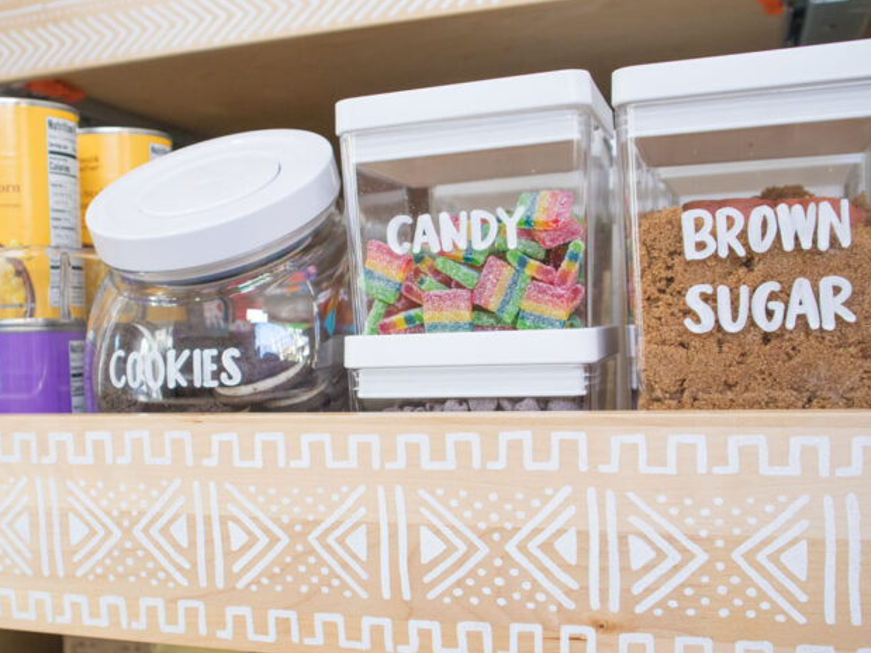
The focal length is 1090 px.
the white jar lid at pixel (214, 203) longest dimension	12.2 centimetres
distance between the white jar lid at pixel (214, 203) and the white flip-top lid at pixel (766, 69)	24.9 centimetres
